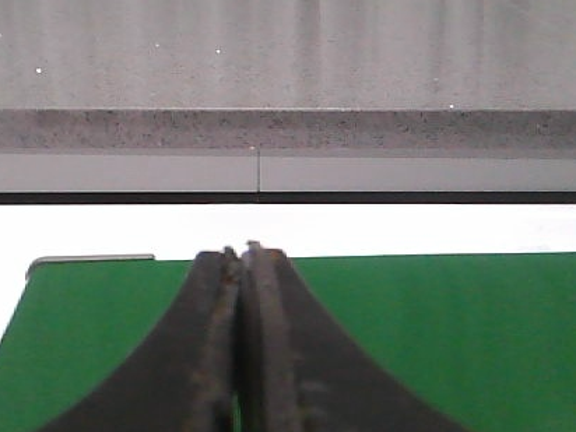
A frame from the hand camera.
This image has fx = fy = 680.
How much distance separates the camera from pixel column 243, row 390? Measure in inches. About 4.4 in.
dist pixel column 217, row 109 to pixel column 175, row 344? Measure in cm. Somewhere around 52.5 cm.
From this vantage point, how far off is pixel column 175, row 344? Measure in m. I'd estimate 0.087 m.
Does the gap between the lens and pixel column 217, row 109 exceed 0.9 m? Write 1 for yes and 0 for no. 0
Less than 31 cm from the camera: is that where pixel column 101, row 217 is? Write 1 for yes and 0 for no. 0
